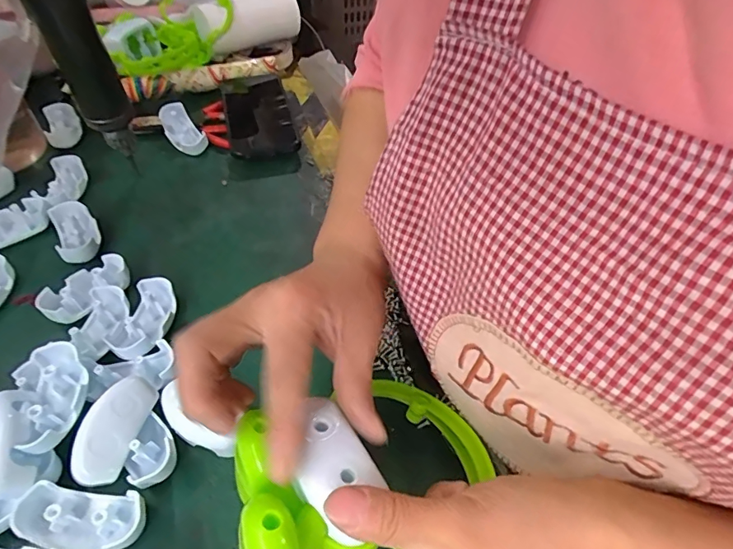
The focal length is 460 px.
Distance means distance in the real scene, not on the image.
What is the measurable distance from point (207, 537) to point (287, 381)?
0.143 m

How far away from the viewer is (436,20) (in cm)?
20.9

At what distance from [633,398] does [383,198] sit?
0.478 ft

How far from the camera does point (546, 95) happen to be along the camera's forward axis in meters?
0.177

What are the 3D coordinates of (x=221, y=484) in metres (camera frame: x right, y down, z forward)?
(-0.092, 0.133, 0.291)

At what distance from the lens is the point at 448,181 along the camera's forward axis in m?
0.214

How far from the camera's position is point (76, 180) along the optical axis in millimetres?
449

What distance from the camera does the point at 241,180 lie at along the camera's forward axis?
0.482 m

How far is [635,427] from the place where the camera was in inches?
6.63

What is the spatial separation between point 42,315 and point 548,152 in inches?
14.68

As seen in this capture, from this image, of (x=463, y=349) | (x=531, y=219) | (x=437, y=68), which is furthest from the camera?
(x=463, y=349)

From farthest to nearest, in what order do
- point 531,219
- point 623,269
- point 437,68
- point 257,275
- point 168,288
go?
1. point 257,275
2. point 168,288
3. point 437,68
4. point 531,219
5. point 623,269

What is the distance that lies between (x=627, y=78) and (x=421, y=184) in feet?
0.313

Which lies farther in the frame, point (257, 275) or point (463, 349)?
point (257, 275)

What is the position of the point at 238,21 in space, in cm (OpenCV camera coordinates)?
(-17.4, -34.3, 62.4)

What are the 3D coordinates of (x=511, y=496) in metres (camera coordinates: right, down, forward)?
(0.056, 0.087, 0.180)

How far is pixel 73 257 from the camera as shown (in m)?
0.383

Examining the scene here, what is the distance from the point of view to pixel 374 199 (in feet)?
0.829

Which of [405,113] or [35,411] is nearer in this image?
[405,113]

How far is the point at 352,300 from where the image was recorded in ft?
0.799

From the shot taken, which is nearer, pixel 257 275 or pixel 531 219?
pixel 531 219

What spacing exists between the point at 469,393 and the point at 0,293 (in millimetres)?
361

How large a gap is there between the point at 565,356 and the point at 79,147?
54.1 centimetres
